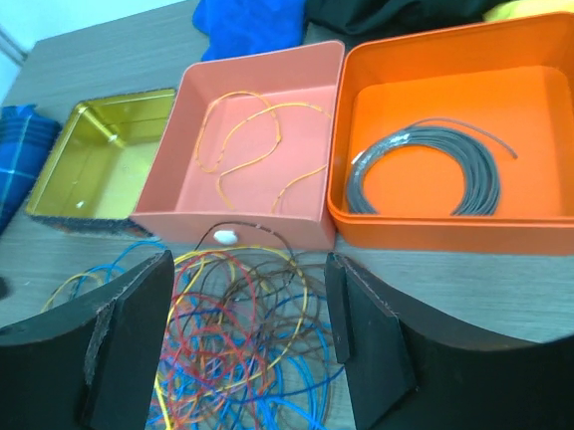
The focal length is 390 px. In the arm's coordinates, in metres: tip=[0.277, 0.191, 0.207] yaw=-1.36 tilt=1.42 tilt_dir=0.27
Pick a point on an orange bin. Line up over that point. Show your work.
Orange bin: at (499, 78)
Where the gripper would land: (348, 357)
Gap right in the picture ≈ 0.168 m
Gap up in the picture ≈ 0.233 m
Picture right, in the arm's axes = (cos(yaw), sin(yaw)) = (cos(-1.36), sin(-1.36)) = (0.209, -0.978)
Picture up, in the arm's axes = (-sin(yaw), cos(yaw)) = (0.978, 0.209)
Move = gap right * picture right + gap up * picture up = 0.168 * (0.209, -0.978) + 0.233 * (0.978, 0.209) = (0.263, -0.116) m
Goal = tip + move = (0.277, 0.191) + (0.263, -0.116) = (0.540, 0.075) m
Distance to move = sqrt(0.263^2 + (-0.116)^2) = 0.287 m
Lined up to begin with (within 0.02 m)? 0.287 >= 0.02, so no
